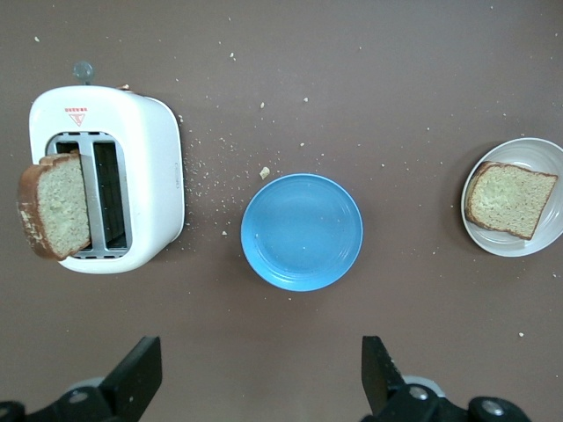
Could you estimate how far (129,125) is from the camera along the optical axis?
1.240 feet

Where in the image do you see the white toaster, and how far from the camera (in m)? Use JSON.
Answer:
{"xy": [106, 176], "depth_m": 0.410}

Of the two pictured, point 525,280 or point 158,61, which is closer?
point 158,61

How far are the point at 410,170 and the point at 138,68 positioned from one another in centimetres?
45.6

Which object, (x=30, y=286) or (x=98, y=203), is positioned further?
(x=30, y=286)

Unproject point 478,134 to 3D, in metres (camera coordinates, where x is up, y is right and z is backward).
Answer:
(0.132, 0.315, -0.550)

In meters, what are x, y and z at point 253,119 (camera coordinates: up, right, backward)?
(0.150, -0.048, -0.535)

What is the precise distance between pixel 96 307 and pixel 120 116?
14.98 inches

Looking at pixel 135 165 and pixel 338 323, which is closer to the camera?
pixel 135 165

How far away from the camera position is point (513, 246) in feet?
1.897

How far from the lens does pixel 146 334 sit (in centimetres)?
60.9

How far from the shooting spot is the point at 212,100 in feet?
1.727

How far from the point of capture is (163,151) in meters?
0.447

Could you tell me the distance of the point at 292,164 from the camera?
55.2 cm

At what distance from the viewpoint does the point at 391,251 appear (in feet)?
1.935

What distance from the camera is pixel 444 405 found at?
0.101 metres

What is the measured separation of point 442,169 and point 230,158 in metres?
0.348

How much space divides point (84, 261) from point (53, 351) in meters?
0.330
